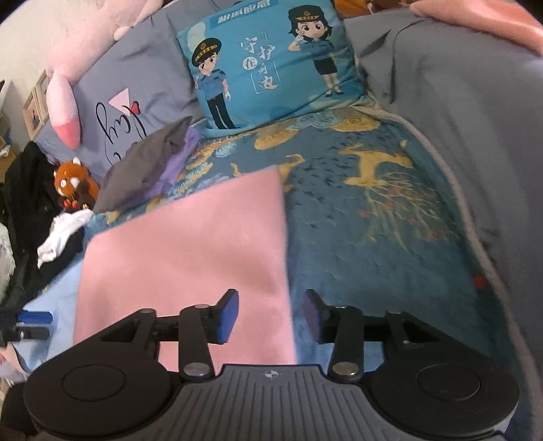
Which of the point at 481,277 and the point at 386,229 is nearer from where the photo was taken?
the point at 481,277

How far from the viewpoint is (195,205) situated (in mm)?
293

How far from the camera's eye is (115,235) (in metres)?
0.349

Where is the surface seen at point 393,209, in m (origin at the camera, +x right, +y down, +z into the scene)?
(0.124, -0.029, 0.240)

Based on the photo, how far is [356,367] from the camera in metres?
0.056

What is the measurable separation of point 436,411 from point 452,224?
228mm

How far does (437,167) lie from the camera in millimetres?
241

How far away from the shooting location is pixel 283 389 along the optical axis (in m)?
0.051

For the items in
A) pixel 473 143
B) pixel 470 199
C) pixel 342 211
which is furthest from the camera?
pixel 342 211

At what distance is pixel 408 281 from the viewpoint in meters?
0.189

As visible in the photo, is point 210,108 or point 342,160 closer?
point 342,160

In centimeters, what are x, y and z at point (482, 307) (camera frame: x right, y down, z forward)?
(17.4, 5.8, 14.9)

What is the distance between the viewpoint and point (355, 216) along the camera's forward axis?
250mm

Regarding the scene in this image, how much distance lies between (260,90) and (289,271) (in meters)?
0.400

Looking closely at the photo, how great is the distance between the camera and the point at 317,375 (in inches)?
2.18

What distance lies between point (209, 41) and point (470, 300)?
26.33 inches

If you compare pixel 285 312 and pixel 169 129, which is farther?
pixel 169 129

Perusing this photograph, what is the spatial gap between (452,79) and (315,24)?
39.2 cm

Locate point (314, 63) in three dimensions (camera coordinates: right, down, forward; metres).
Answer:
(0.082, -0.355, 0.420)

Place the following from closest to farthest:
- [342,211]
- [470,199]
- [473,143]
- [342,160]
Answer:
[473,143] < [470,199] < [342,211] < [342,160]

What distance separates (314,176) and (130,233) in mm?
277

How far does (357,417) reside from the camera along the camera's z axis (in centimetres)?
4.1

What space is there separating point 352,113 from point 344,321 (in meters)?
0.440
